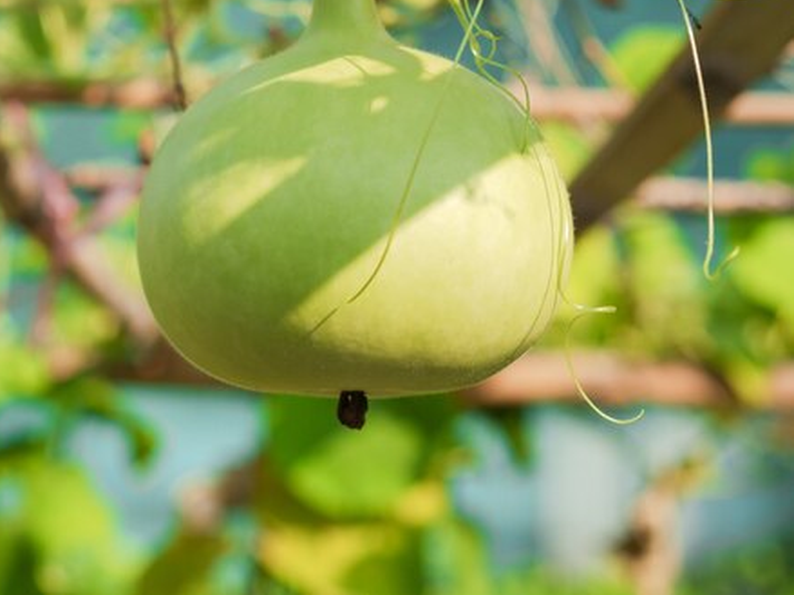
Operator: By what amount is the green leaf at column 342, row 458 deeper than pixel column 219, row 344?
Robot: Approx. 117.7 cm
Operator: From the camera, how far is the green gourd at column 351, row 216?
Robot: Approx. 86.9 cm
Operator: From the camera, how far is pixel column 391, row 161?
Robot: Approx. 87.4 cm
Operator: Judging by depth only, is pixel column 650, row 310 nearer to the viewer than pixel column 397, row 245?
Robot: No
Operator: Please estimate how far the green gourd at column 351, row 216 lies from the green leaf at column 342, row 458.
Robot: Approx. 122.6 cm
